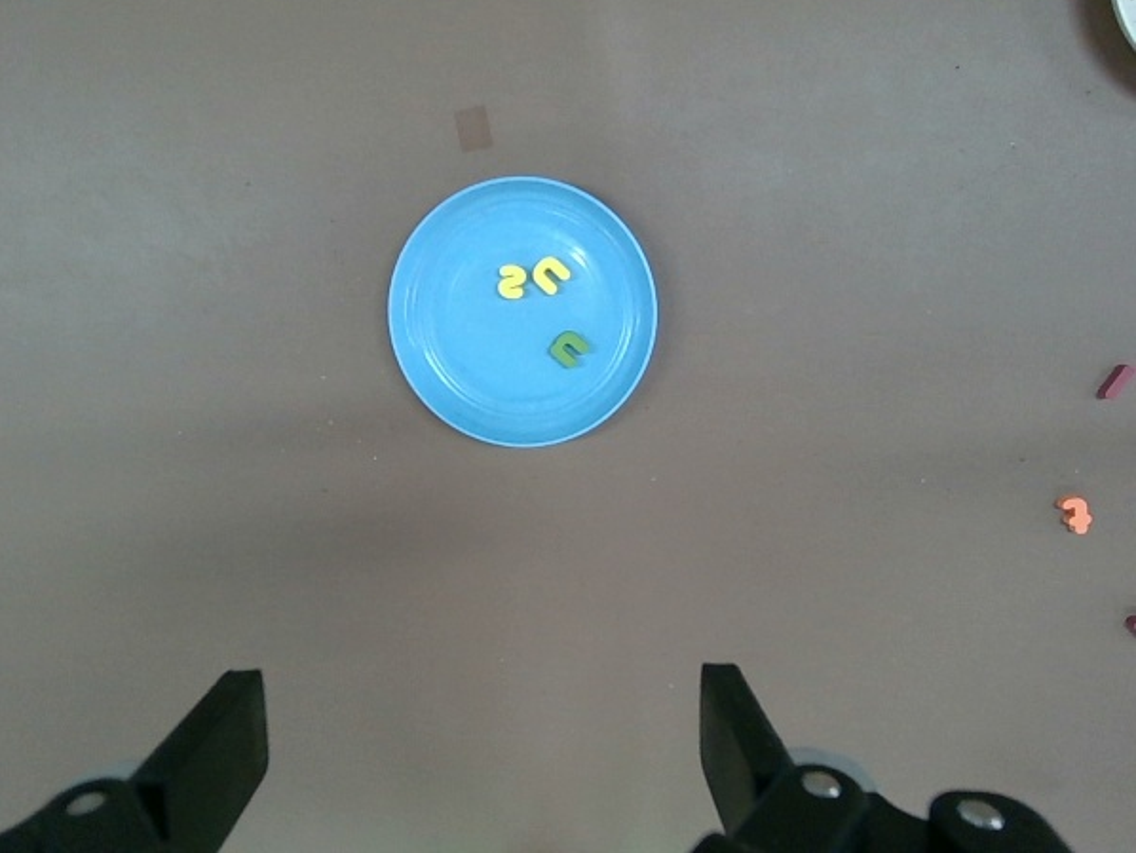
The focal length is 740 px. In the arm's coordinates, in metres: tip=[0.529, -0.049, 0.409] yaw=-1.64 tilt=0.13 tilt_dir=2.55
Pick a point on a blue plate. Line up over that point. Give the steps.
Blue plate: pixel (521, 367)
Going straight down, the gripper lands at: (555, 379)
Error right in the picture ~ -0.026 m
Error up in the picture ~ 0.008 m
Picture right, in the arm's axes = (cos(yaw), sin(yaw)) = (cos(-1.64), sin(-1.64)) = (-0.069, -0.998)
Picture up, in the arm's axes = (-sin(yaw), cos(yaw)) = (0.998, -0.069)
Move = error right * picture right + error up * picture up = -0.026 * (-0.069, -0.998) + 0.008 * (0.998, -0.069) = (0.010, 0.025) m
New position = tip + move = (0.529, -0.049) + (0.010, 0.025) = (0.539, -0.024) m
Distance to move = sqrt(0.010**2 + 0.025**2) = 0.027 m
Lined up to begin with (within 0.02 m)? 0.027 >= 0.02, so no
